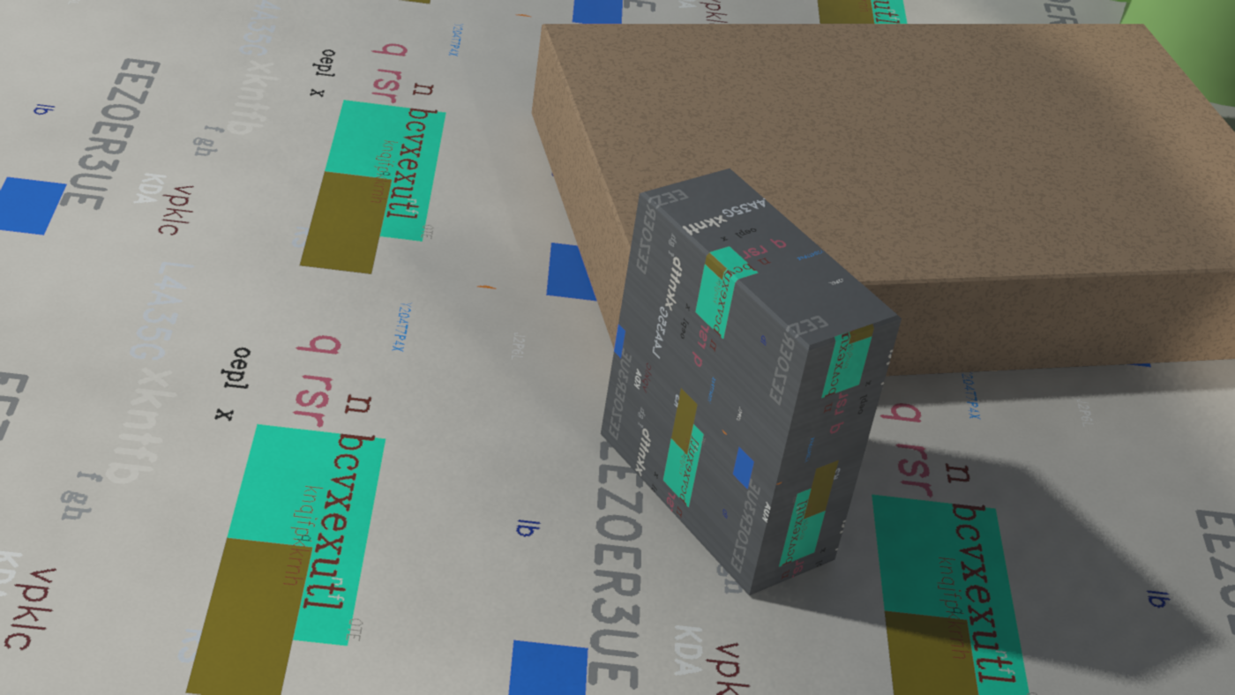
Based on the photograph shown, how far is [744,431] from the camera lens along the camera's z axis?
18.74 inches

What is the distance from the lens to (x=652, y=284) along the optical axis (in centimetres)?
49.3

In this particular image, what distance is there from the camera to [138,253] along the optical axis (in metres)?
0.57

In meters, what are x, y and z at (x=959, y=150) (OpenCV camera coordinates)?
(0.107, -0.062, 0.610)

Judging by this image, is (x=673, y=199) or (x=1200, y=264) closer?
(x=673, y=199)

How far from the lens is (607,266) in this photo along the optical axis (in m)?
0.57

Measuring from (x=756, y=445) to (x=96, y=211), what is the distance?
0.23 metres

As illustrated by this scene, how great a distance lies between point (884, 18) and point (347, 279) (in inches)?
10.74

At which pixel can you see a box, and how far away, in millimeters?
(925, 174), 597 millimeters

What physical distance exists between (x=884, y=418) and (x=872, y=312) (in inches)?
4.16

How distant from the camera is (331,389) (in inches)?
21.17

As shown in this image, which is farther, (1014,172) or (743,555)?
(1014,172)

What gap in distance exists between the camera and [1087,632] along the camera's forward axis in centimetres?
50.1

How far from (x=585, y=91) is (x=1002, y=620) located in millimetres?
216

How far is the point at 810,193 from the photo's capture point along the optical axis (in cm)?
58.0

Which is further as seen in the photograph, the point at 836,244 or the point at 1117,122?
the point at 1117,122

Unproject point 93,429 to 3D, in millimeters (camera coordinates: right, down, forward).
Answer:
(-138, 22, 513)

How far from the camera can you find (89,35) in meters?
0.67
